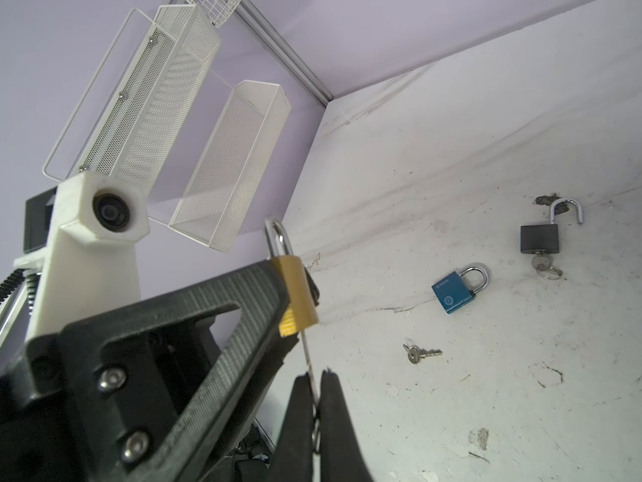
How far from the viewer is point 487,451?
275mm

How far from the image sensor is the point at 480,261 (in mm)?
339

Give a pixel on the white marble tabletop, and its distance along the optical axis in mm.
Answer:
(600, 333), 251 mm

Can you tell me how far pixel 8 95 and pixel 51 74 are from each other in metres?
0.066

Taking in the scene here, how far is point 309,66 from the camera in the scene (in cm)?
70.1

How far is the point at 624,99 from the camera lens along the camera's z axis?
11.63 inches

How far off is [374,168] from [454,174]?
0.157m

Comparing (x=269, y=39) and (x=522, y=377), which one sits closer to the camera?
(x=522, y=377)

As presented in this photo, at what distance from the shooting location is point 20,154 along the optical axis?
0.415 meters

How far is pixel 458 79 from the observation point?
1.511ft

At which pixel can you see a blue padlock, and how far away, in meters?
[454,297], 0.332 meters

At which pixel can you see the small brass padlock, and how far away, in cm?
[297, 292], 9.2 cm

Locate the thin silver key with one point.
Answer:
(306, 352)

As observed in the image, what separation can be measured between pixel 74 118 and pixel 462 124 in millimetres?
638

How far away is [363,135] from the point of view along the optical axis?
58.3 centimetres

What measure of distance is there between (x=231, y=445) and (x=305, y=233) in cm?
50.4

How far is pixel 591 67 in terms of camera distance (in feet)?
1.075

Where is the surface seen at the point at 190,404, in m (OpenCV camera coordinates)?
(-0.040, 0.047, 0.084)

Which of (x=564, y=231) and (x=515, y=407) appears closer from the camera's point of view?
(x=515, y=407)

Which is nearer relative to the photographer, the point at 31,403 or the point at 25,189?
the point at 31,403

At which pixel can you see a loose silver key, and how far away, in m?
(421, 354), 0.349 m

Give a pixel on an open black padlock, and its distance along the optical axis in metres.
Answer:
(539,238), 0.297 metres

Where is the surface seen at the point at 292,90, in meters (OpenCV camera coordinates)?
(-0.077, -0.377, 0.711)
